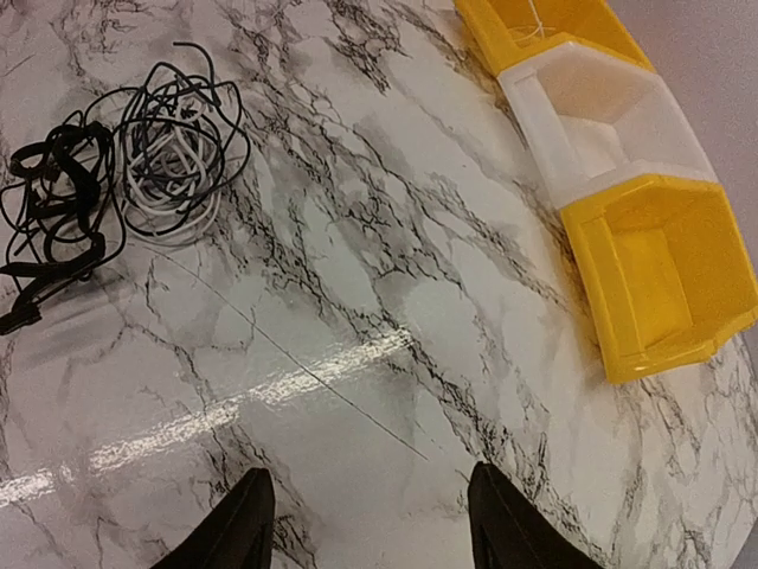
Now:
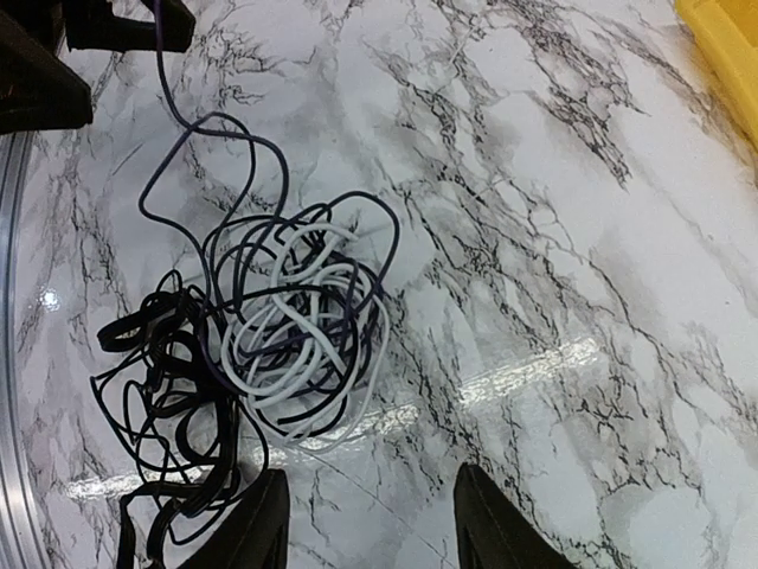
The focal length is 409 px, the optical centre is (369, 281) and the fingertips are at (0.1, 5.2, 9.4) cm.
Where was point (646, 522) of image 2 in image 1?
[417, 303]
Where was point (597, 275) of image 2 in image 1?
[358, 138]
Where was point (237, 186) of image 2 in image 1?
[109, 81]
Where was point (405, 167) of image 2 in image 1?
[230, 73]
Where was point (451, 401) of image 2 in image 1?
[252, 205]
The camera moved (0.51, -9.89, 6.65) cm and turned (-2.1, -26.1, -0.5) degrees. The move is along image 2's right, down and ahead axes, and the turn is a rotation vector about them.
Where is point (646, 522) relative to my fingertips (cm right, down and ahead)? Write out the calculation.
Same point in image 1: (417, 303)
Lens distortion: too large to triangulate
Depth by eye ≈ 12.7 cm
Right of the camera ≈ 12.0 cm
Down from the camera ≈ 10.4 cm
Offset = (right, down, depth) - fingertips = (12.0, 10.4, 12.7) - (0.1, 5.2, 9.4) = (11.9, 5.2, 3.3) cm
Between the fingers? no
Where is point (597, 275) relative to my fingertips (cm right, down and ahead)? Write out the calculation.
Same point in image 1: (358, 138)
Lens distortion: large, but it mostly cancels out here
With the camera's turn undone = (358, 138) rotated by (2.1, 26.1, 0.5) degrees = (559, 106)
Disparity in y = 106 - 275 = -169 px
Pixels from centre = 106 - 281 = -175 px
Depth = (focal length * move down - pixels from centre * move ahead) / disparity = (409 * (-9.89) - (-175) * 6.65) / (-169) = (-4045.01 - (-1163.75)) / (-169) = -2881.26 / (-169) = 17.0 cm
Right of the camera ≈ 10.6 cm
Down from the camera ≈ -0.3 cm
Offset = (right, down, depth) - fingertips = (10.6, -0.3, 17.0) - (0.1, 5.2, 9.4) = (10.5, -5.5, 7.6) cm
Between the fingers? no
